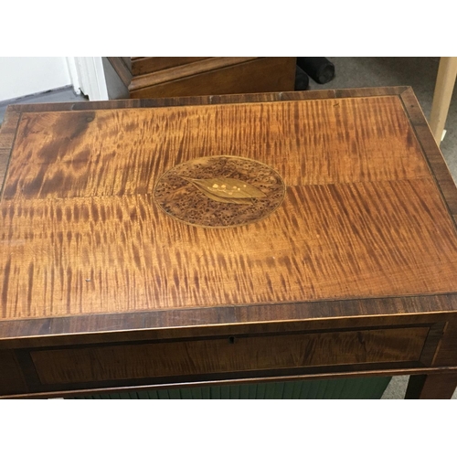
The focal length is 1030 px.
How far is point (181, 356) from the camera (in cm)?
97.8
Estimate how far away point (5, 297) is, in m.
0.967
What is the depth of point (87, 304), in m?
0.958
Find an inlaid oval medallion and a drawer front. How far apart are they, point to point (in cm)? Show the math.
Inlaid oval medallion: pixel (219, 191), depth ≈ 106.3 cm
Drawer front: pixel (228, 355), depth ≈ 98.4 cm
Offset in the image plane ≈ 16.0 cm
Depth offset = 106.3 − 98.4 = 7.9 cm
Total distance = √(offset in the image plane² + depth offset²) = √(16.0² + 7.9²) = 17.8 cm
